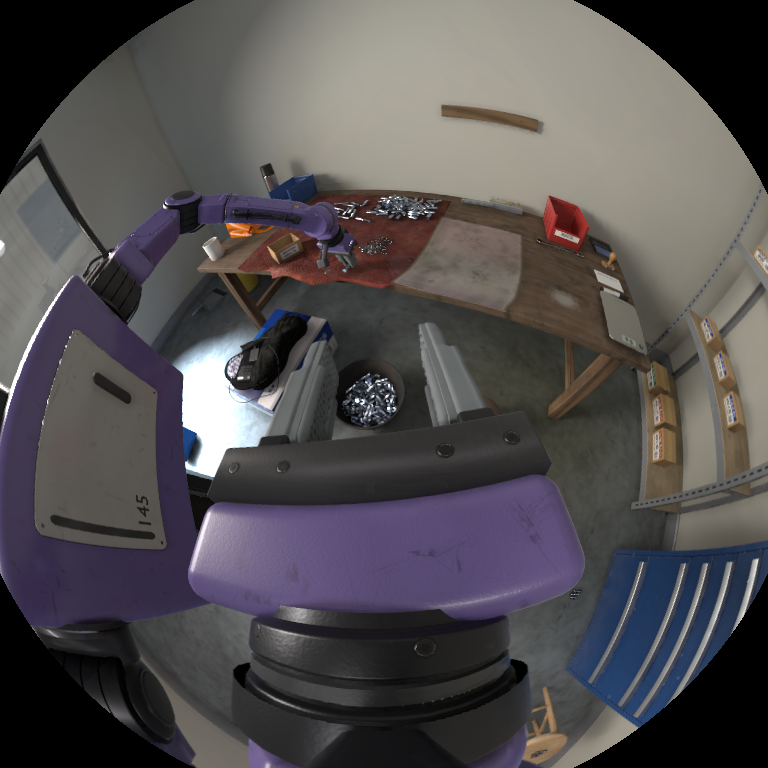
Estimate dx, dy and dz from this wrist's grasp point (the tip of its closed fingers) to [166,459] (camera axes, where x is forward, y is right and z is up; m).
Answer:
(0.069, -0.255, -0.109)

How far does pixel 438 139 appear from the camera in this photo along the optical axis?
2.491 ft

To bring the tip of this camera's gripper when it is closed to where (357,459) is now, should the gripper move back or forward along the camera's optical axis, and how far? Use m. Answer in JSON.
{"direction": "back", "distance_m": 0.089}

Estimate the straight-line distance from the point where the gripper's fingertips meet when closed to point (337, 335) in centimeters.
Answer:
131.9

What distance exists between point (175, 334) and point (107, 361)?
216.0 centimetres

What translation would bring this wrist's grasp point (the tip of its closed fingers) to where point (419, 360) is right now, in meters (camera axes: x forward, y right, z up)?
(1.136, 0.183, 0.099)

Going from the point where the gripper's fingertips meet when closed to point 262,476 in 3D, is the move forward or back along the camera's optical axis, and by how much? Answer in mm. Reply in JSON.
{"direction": "back", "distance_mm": 90}

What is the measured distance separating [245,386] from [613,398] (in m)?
1.92

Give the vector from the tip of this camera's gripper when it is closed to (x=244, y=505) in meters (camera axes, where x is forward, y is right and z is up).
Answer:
(-0.096, -0.033, -0.051)

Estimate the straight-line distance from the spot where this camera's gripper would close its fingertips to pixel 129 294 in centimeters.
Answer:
38.7

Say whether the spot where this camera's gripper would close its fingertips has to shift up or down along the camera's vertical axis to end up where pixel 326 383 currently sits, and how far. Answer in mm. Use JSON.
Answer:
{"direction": "down", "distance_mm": 19}

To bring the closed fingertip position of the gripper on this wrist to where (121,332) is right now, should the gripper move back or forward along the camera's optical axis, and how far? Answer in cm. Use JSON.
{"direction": "forward", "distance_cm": 4.3}

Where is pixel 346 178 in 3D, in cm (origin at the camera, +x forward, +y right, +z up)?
(108.8, -20.5, 112.2)

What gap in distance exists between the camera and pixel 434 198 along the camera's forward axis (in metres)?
0.97

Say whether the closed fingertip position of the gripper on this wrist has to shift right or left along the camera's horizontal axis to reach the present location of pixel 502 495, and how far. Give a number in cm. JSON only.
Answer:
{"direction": "right", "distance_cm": 3.0}

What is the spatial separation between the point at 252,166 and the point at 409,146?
104.1 cm

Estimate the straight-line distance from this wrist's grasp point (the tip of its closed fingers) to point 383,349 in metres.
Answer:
1.20

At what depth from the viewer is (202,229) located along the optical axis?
5.301ft

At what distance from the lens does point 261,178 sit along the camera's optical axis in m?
1.17

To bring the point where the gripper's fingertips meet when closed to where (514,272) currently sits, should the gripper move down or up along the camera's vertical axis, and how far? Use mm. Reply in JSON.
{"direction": "up", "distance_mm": 327}
